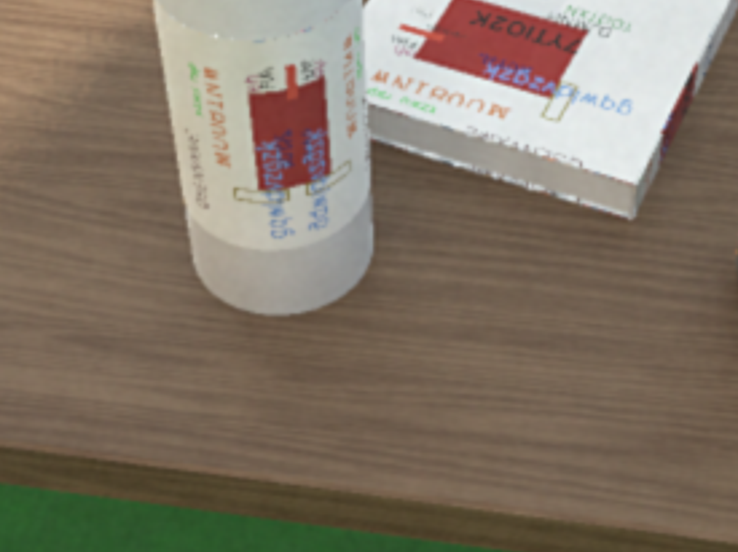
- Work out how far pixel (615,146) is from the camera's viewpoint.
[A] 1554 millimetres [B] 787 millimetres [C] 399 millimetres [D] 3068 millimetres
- [B] 787 millimetres
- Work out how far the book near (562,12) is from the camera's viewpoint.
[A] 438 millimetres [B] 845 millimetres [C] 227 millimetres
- [B] 845 millimetres
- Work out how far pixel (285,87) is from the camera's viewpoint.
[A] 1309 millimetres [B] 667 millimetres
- [B] 667 millimetres
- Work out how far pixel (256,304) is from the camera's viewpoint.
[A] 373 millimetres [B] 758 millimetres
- [B] 758 millimetres
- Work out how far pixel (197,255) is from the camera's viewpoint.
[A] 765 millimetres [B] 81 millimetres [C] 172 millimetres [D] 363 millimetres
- [A] 765 millimetres
